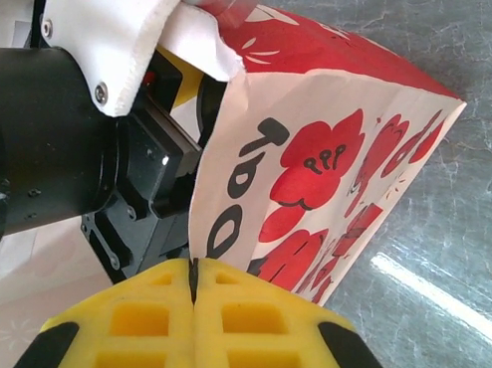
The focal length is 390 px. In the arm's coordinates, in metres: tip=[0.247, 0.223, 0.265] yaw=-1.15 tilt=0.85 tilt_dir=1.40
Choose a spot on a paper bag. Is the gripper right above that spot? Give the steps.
Paper bag: at (330, 122)
Where the gripper would land: (437, 175)
Gap right in the image ≈ 0.008 m (measured parallel to the ground, though from here the point appears left of the landing spot)
Gap up in the image ≈ 0.037 m
Image right, in the arm's axes = (cos(yaw), sin(yaw)) = (cos(-1.15), sin(-1.15)) = (0.408, -0.913)
Image up, in the arm's axes = (-sin(yaw), cos(yaw)) = (0.913, 0.408)
Move = gap right × image right + gap up × image up = 0.008 × (0.408, -0.913) + 0.037 × (0.913, 0.408) = (0.037, 0.008) m
Goal = tip + move = (0.247, 0.223) + (0.037, 0.008) = (0.284, 0.231) m
Distance to move = √(0.037² + 0.008²) = 0.038 m
Lined up (within 0.02 m)? 0.038 ≥ 0.02, so no
